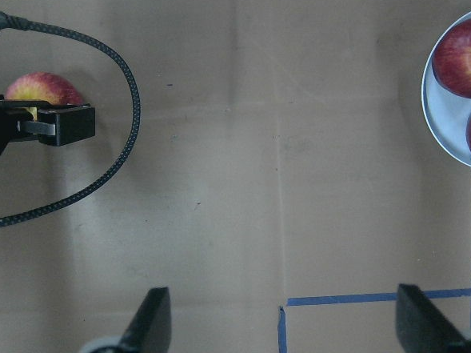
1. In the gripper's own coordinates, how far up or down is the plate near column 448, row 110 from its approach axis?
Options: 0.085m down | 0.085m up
0.085m up
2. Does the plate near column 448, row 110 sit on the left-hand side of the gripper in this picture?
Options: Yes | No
No
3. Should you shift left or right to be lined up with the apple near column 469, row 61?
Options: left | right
right
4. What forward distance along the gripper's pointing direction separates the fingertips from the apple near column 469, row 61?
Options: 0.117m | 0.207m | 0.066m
0.207m
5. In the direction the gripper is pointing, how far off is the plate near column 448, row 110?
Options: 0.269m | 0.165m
0.269m
